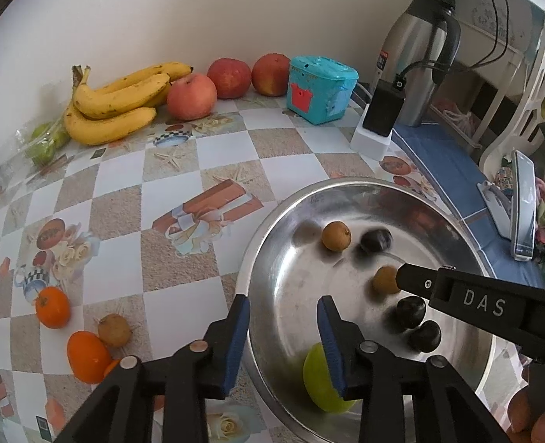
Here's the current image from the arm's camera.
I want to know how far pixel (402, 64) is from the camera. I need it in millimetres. 308
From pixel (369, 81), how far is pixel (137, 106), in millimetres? 494
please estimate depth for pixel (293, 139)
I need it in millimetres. 290
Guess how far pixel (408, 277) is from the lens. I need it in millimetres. 144
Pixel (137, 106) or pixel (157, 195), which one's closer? pixel (157, 195)
